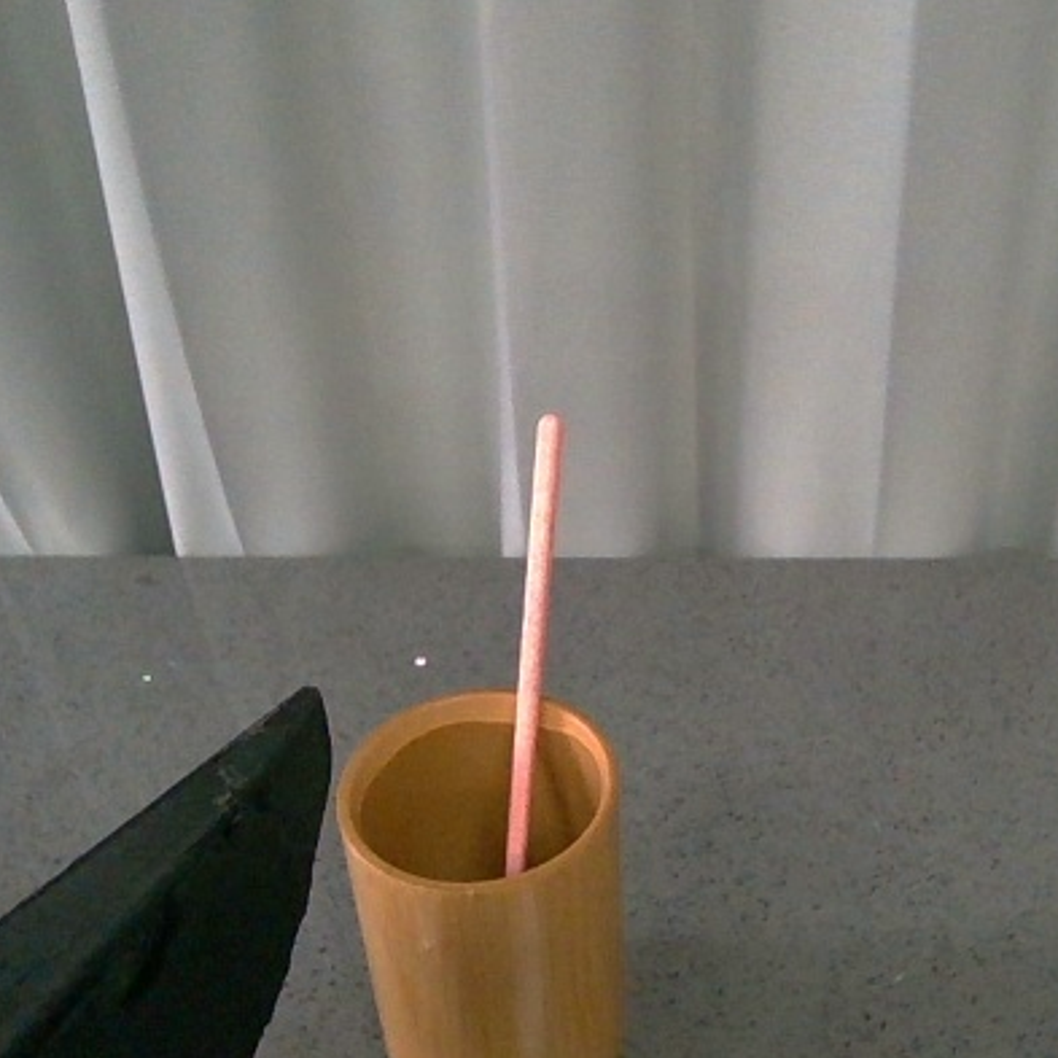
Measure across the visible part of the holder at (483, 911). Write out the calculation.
True size ≈ 7.4 cm
Edges: (359, 906), (620, 899)
Size in pixels = √((620 − 359)² + (906 − 899)²) = 261 px
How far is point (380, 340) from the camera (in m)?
0.608
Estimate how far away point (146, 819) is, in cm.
7.9
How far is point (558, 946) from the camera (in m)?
0.294
